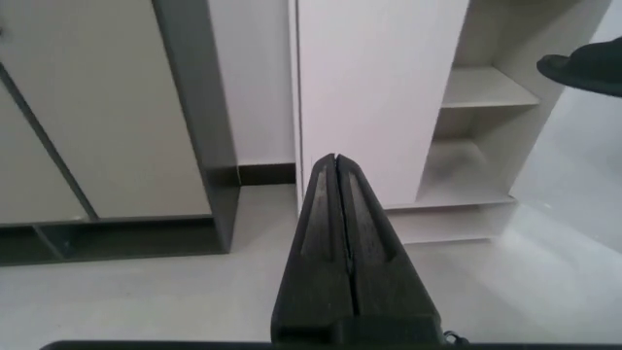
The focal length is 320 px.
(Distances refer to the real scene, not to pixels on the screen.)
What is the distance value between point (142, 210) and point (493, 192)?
23.79 inches

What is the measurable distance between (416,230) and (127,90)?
53.3 centimetres

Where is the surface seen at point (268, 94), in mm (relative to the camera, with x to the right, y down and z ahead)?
(-81, -167, 630)

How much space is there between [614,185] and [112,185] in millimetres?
716

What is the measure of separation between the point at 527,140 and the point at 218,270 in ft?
1.879

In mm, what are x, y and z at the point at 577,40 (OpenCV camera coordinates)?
(362, -187, 425)

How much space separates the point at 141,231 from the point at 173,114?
311 millimetres

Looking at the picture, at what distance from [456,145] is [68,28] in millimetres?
670

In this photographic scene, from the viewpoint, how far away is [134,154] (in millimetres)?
447

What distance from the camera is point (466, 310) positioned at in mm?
523

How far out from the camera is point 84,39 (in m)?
0.349

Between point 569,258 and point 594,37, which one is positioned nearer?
point 594,37

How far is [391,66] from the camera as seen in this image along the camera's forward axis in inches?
15.46

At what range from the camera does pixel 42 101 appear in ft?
1.280

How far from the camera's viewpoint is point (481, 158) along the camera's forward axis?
636 millimetres

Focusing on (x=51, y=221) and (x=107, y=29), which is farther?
(x=51, y=221)

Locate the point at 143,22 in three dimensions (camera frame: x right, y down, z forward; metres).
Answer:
(-0.181, -0.170, 0.343)

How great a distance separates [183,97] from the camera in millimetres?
404

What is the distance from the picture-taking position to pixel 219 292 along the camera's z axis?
0.545 meters

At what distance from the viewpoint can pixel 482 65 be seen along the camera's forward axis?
2.009 feet
